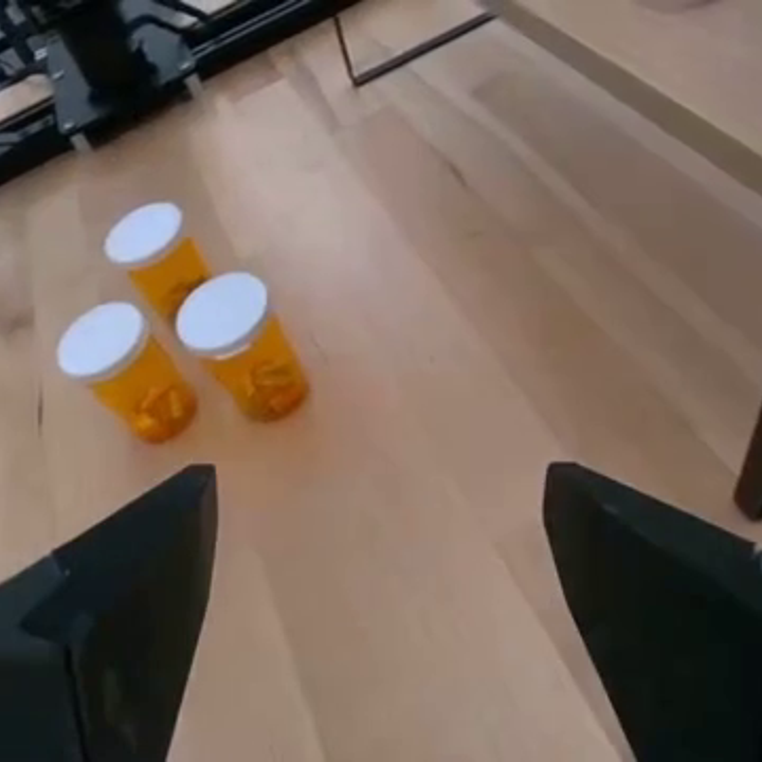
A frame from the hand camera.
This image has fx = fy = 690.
- How far off are the gripper fingertips from the white cap at (219,320)?
[1] 36.4 centimetres
[2] 22.0 centimetres
- 2
